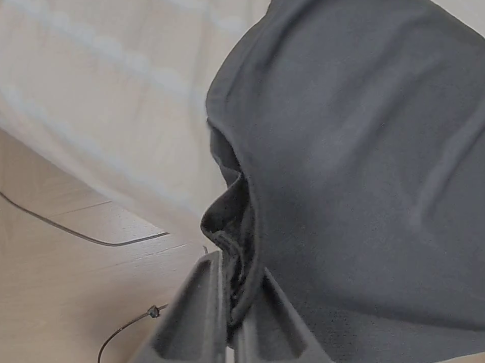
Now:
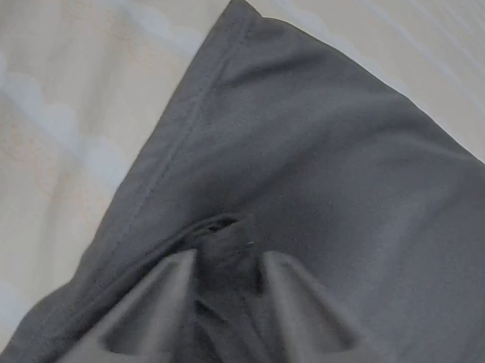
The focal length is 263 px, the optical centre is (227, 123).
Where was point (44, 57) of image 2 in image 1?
out of view
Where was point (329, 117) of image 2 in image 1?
out of view
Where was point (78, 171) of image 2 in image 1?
out of view
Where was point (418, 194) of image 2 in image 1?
[404, 9]
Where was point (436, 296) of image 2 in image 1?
[429, 58]
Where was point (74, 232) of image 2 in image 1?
[262, 0]
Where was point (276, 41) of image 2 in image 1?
out of view
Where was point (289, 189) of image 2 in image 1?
out of view
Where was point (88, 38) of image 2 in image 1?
out of view
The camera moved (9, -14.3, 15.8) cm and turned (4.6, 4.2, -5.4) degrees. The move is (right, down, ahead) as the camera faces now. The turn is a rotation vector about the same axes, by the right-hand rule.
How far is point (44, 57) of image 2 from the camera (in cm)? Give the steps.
Same point in image 1: out of view, so can't triangulate
Estimated depth: about 11.7 cm
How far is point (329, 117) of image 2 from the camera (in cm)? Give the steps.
Same point in image 1: out of view, so can't triangulate
Estimated depth: about 13.7 cm
